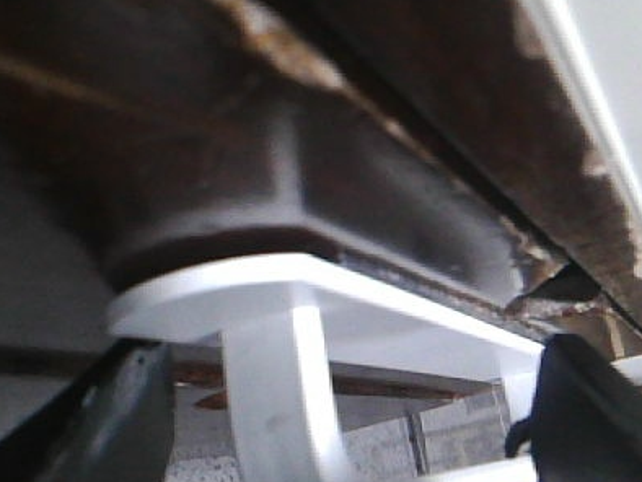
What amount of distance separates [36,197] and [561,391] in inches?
2.64

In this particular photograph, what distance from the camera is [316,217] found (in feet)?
0.309

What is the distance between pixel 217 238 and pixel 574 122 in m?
0.042

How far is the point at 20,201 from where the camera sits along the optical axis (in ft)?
0.248

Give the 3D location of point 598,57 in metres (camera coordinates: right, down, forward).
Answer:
(0.029, -0.019, 0.080)

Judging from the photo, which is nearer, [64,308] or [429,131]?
[429,131]

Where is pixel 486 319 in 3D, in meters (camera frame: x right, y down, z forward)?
(0.034, 0.016, 0.166)

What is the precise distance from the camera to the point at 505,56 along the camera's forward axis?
0.069 meters

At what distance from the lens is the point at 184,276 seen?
0.315ft

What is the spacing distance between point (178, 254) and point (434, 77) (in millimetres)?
41

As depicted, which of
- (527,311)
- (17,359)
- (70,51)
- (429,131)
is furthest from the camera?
(527,311)

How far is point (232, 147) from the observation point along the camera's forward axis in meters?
0.073

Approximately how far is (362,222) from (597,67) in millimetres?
33

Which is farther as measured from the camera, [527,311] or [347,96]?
[527,311]

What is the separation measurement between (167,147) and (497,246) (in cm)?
6.8

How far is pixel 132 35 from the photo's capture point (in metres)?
0.055

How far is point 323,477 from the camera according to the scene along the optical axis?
104 millimetres

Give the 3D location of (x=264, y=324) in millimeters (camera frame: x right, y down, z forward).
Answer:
(-8, 11, 111)

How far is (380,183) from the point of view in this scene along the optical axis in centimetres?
8.8

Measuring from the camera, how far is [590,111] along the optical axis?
8.8 centimetres

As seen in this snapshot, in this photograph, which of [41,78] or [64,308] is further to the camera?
[64,308]

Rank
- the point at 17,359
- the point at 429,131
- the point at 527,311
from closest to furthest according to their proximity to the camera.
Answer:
the point at 429,131
the point at 17,359
the point at 527,311

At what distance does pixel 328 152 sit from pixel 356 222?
2.2 cm
